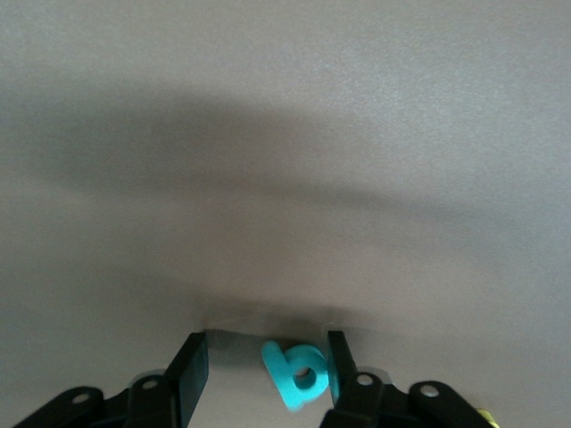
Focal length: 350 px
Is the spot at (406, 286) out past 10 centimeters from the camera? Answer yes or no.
yes
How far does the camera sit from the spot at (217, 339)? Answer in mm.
156 millimeters
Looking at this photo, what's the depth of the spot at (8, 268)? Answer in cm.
14.5 centimeters
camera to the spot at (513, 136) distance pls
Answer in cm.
13.3 centimeters
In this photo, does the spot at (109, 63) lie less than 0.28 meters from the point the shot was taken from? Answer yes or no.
yes
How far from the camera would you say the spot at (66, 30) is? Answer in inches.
4.7 inches
